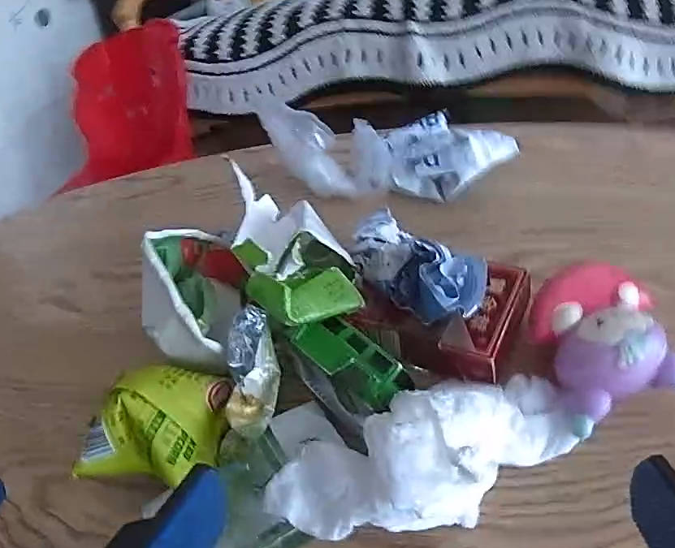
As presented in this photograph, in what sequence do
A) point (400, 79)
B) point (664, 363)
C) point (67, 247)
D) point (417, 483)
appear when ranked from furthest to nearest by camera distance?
point (400, 79) > point (67, 247) > point (664, 363) > point (417, 483)

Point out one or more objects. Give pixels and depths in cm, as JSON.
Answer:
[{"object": "pink-and-purple plush toy", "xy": [607, 343], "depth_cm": 18.4}, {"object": "red box", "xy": [486, 326], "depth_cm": 21.8}, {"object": "snack bag", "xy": [157, 424], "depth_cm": 20.5}, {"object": "tissue", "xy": [413, 456], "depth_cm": 16.1}, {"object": "striped sofa", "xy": [510, 18], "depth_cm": 81.2}]

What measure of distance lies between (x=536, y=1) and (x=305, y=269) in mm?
847

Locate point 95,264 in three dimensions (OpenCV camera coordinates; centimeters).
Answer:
(-22.4, -1.4, 42.1)

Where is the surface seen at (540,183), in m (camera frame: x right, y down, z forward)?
(0.148, -0.070, 0.346)

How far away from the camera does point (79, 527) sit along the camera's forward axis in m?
0.223

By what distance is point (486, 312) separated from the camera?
0.732ft

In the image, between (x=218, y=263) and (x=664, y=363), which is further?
(x=218, y=263)

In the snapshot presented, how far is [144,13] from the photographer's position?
46.13 inches

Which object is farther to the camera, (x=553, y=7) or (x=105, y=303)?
(x=553, y=7)

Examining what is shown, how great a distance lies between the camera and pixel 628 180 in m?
0.329

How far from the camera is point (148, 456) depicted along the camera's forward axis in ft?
0.667

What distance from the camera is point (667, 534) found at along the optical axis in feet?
0.240

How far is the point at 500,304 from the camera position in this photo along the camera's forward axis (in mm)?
225

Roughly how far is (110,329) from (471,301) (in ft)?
0.865

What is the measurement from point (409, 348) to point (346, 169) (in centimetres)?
21.2

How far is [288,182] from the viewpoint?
0.429 m

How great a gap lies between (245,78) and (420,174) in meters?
0.824
